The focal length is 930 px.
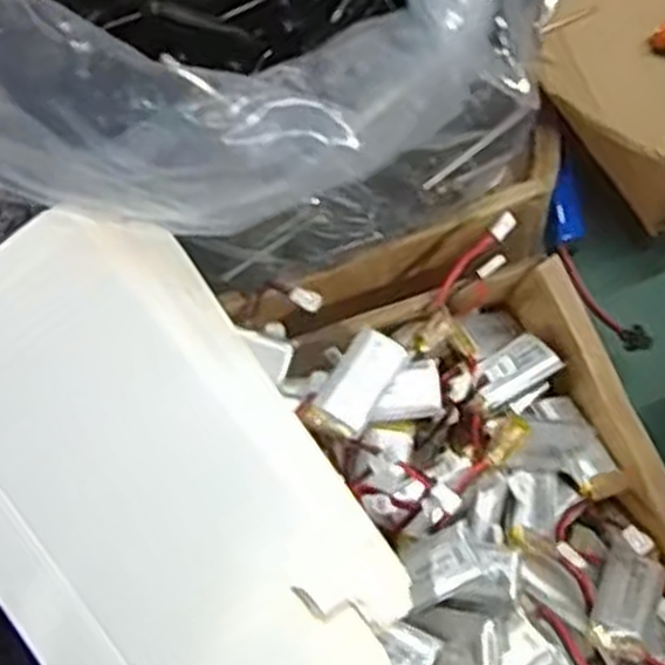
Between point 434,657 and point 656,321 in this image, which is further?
point 656,321

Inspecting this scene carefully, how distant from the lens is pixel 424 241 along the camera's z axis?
36.8 cm

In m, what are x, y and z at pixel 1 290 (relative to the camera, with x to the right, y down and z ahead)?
(-0.104, -0.013, 0.289)

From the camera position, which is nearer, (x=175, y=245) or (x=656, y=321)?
(x=175, y=245)

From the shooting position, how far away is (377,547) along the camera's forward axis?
282mm

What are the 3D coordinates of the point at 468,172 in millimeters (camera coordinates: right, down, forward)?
(49, -57, 343)

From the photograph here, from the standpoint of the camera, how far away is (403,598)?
0.28 meters

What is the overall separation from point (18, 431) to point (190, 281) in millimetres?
76

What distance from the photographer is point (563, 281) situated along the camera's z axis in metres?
0.37

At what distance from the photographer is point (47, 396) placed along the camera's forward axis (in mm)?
283

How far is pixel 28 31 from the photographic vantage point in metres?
0.28

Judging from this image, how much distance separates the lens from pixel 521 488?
0.33m

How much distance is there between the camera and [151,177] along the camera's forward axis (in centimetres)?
29.1

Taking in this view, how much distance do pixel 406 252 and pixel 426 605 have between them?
0.446ft

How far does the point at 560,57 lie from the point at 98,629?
321mm

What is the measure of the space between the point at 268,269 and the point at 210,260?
0.02 metres

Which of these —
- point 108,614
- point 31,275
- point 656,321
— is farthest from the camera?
point 656,321

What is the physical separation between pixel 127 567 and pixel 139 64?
0.15 meters

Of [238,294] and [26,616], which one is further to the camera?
[238,294]

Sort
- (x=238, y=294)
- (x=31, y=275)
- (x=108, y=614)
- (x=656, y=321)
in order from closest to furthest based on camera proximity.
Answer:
(x=108, y=614)
(x=31, y=275)
(x=238, y=294)
(x=656, y=321)

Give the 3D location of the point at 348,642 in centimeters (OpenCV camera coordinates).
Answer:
(0.5, 9.1, 26.9)

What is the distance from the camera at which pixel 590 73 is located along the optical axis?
17.37 inches
